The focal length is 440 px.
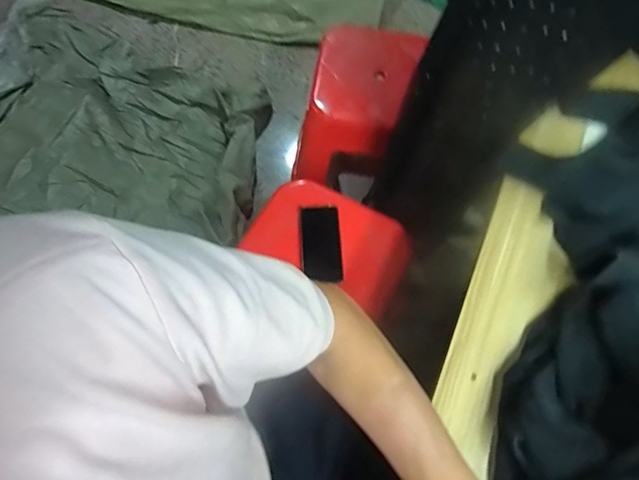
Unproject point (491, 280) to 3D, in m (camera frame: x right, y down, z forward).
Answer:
(0.236, 0.056, 0.605)

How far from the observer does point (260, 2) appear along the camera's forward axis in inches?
70.14

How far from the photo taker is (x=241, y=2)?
5.840 ft

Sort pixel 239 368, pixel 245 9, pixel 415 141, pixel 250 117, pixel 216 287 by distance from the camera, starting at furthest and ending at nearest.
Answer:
pixel 245 9
pixel 250 117
pixel 415 141
pixel 239 368
pixel 216 287

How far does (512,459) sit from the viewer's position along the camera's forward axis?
48.1 centimetres

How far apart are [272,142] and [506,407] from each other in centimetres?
122.1

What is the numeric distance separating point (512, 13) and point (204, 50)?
1407mm

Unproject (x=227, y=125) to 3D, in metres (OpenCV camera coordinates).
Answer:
(-0.293, -0.362, 1.403)

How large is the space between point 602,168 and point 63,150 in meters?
1.57

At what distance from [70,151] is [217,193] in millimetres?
568

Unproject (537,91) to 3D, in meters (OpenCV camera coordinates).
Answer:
(0.303, -0.206, 0.615)

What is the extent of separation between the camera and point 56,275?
0.17 meters

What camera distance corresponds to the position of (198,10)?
1.78m

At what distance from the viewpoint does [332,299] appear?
422 millimetres

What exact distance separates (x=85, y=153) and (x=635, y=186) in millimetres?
1549

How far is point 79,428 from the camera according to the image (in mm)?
191

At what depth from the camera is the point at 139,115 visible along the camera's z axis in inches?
60.31

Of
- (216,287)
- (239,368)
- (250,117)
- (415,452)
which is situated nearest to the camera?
(216,287)

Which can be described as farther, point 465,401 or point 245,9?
point 245,9

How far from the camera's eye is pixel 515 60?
59.4 cm

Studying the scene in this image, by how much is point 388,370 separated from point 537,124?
52.7cm

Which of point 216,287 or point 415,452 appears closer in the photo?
point 216,287

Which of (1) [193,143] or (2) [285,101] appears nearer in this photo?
(1) [193,143]
